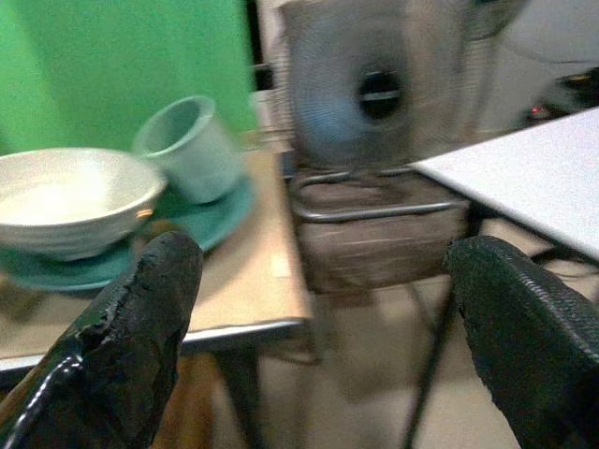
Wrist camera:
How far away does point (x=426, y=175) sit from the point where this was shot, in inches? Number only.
18.0

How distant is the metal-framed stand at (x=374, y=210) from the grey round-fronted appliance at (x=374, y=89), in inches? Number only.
10.3

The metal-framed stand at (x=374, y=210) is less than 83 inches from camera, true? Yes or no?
yes

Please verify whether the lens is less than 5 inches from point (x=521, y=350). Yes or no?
yes

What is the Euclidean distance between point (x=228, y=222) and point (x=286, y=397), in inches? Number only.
26.9

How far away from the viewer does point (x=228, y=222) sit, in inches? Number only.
12.6

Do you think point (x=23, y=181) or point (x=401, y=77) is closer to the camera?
point (x=23, y=181)

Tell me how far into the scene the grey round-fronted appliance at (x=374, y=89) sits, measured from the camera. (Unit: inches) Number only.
29.5

